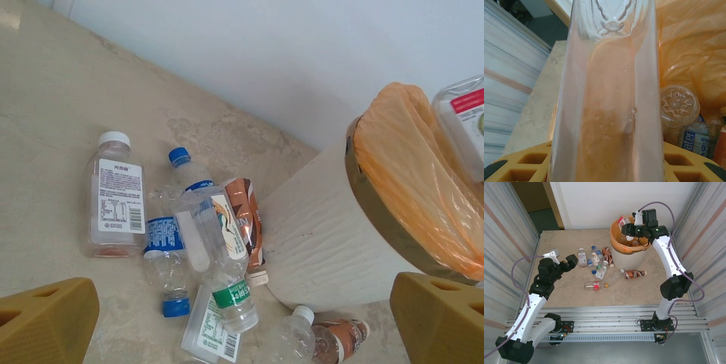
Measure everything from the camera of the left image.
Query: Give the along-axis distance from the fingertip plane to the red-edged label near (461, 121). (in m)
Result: 0.243 meters
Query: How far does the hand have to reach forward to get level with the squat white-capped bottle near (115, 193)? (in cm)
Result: 22.9 centimeters
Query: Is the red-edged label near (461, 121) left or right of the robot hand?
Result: right
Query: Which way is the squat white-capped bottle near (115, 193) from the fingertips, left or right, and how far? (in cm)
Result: 14.6 centimeters left
